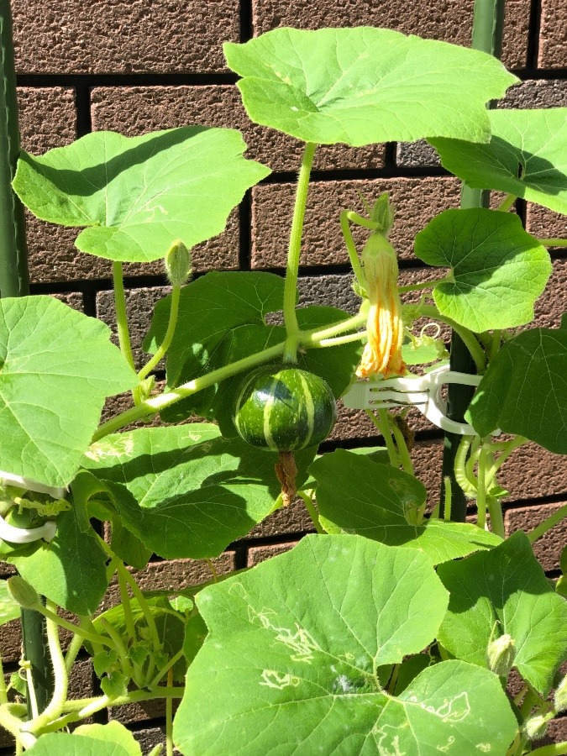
In this photo, does the white plant tie clip at (413, 396) lie less than 50 cm from the point the shot was taken from?
Options: Yes | No
=> No
I'm wondering how far pixel (488, 501) is from the white plant tie clip at (413, 396).
Options: 39.2 cm | 76.5 cm | 10.3 cm | 20.0 cm
=> 10.3 cm
how far between the broad heart-shaped leaf at (365, 85) and the green striped pumpkin at (284, 408)
Options: 113.8 cm | 22.3 cm | 38.4 cm | 66.1 cm
=> 22.3 cm
More than 40 cm between the camera and the wilted yellow squash blossom?
Options: No | Yes
=> Yes
What depth does the camera see the green striped pumpkin at?
Options: 87.8 cm | 149.4 cm
=> 87.8 cm
